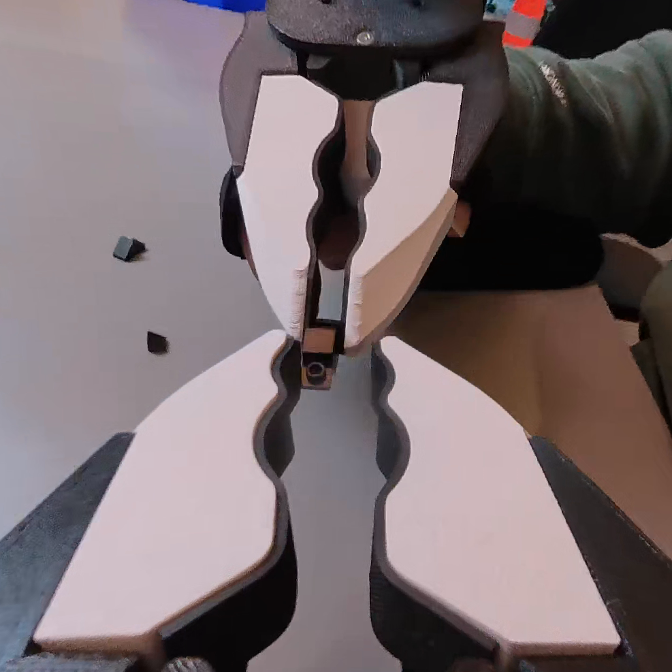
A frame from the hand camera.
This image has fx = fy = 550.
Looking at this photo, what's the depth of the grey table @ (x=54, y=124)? 38 centimeters
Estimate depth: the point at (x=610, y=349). 31 centimeters
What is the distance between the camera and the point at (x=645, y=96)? 33 centimeters
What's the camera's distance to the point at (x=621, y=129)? 33 centimeters
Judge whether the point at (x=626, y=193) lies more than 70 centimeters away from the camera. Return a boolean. False
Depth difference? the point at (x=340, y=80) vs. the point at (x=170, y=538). 12 centimeters
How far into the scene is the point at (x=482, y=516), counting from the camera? 8 centimeters
